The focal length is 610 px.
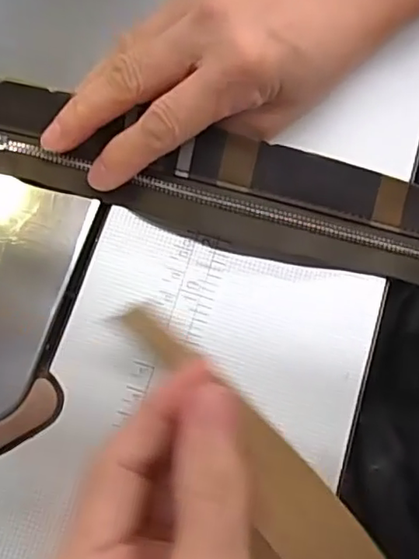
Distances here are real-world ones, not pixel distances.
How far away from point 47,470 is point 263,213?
12.9cm

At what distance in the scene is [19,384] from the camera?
0.241 m

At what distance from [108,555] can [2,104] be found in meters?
0.185

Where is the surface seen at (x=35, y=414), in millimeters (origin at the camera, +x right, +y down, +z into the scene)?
(-68, 52, 239)

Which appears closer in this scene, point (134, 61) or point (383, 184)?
point (134, 61)

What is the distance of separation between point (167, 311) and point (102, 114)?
83 millimetres

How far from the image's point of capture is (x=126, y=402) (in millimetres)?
240

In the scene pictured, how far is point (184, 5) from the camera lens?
22.1cm

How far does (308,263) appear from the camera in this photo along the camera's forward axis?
0.252 metres

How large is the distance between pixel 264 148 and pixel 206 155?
0.023 m

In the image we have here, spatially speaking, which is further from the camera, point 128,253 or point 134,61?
point 128,253

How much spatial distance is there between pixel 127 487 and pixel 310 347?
0.104 metres

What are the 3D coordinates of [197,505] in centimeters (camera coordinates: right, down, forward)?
(-0.3, 5.8, 16.0)

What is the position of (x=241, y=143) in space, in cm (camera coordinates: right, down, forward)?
(1.3, -5.5, 23.9)

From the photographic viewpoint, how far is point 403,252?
0.840 ft

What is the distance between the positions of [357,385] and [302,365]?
2.3cm

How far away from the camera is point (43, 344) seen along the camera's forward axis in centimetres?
24.6

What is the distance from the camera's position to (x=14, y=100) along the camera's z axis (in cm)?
25.5

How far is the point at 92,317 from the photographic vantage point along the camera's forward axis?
0.248m

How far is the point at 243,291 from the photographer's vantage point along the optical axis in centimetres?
25.1
